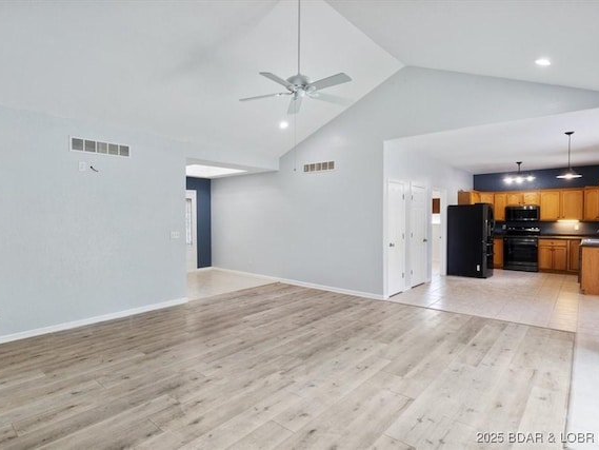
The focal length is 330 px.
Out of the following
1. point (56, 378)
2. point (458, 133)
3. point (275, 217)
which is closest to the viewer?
point (56, 378)

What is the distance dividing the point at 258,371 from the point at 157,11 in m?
3.65

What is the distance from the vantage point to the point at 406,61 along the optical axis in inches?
198

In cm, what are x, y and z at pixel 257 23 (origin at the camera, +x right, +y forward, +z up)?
(-49, 384, 234)

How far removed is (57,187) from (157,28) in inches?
94.5

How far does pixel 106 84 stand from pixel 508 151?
22.5ft

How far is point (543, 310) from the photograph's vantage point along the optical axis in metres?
5.12

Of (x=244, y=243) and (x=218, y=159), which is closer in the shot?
(x=218, y=159)

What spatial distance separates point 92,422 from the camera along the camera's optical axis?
2339 millimetres

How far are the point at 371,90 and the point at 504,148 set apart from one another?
8.83 feet

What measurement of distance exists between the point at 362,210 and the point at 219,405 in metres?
4.25

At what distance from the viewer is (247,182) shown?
814cm

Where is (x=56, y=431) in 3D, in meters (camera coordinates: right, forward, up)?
(-1.68, 2.23, -1.42)

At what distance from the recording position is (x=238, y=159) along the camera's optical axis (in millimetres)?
6563

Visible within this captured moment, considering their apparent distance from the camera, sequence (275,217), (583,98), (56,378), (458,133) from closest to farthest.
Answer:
(56,378), (583,98), (458,133), (275,217)

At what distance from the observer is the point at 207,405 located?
2.56m

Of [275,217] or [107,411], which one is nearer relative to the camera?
[107,411]

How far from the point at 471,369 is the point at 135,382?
3114 millimetres

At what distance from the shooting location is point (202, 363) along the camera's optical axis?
3313 millimetres

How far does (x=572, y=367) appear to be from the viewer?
324cm

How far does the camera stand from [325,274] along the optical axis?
6.63 m

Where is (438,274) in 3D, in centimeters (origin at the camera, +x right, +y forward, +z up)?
(342, 828, -122)

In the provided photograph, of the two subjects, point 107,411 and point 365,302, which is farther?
point 365,302
